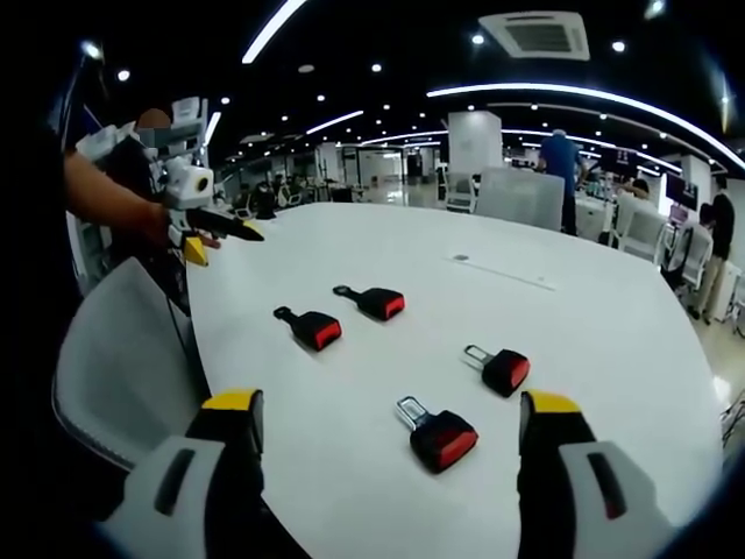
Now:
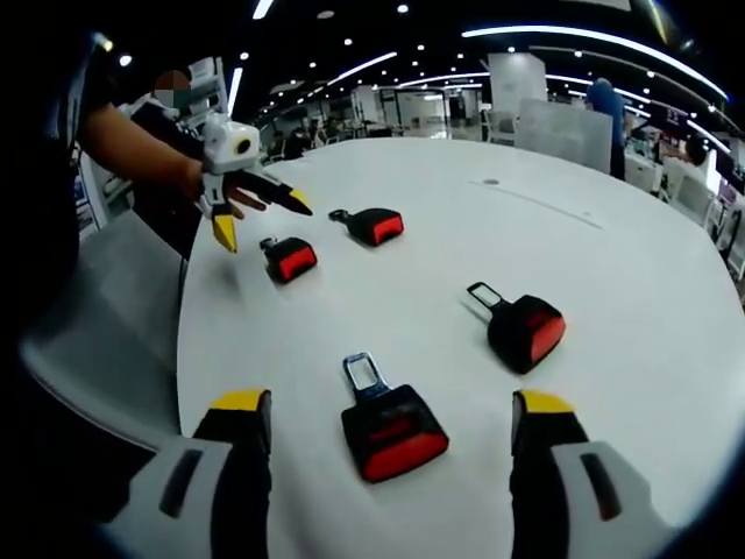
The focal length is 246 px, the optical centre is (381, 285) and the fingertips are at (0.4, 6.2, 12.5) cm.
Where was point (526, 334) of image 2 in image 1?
[507, 373]
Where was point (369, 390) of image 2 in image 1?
[422, 417]
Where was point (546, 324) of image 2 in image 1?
[518, 365]
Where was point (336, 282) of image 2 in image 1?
[363, 350]
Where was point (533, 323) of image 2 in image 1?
[510, 366]
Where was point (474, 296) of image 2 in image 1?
[469, 354]
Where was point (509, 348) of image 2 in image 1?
[497, 383]
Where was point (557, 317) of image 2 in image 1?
[524, 360]
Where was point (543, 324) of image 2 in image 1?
[516, 365]
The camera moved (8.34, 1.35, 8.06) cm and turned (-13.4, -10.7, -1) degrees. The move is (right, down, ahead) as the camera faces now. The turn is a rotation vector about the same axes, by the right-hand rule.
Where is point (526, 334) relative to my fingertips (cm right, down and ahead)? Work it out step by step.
Same point in image 1: (507, 373)
Lens distortion: too large to triangulate
Depth ≈ 13.5 cm
Right of the camera ≈ 9.2 cm
Down from the camera ≈ 3.1 cm
Offset = (right, down, depth) − fingertips = (9.2, 3.1, 13.5) − (0.4, 6.2, 12.5) = (8.8, -3.1, 1.0) cm
Between the fingers? no
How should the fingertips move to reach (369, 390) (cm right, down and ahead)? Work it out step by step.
Same point in image 1: (422, 417)
Lens distortion: noticeable, but triangulation still works here
Corrected for the turn = (422, 417) rotated by (13.4, 10.7, 1) degrees = (464, 355)
Shift in x = 464 − 369 = 95 px
Pixels from centre = 464 − 381 = 83 px
Depth = (focal length × move right − pixels from centre × move ahead) ÷ shift = (246 × 8.34 − 83 × 8.06) ÷ 95 = (2051.64 − 668.98) ÷ 95 = 1382.66 ÷ 95 = 14.6 cm
Right of the camera ≈ -0.7 cm
Down from the camera ≈ 6.6 cm
Offset = (right, down, depth) − fingertips = (-0.7, 6.6, 14.6) − (0.4, 6.2, 12.5) = (-1.1, 0.4, 2.1) cm
Between the fingers? no
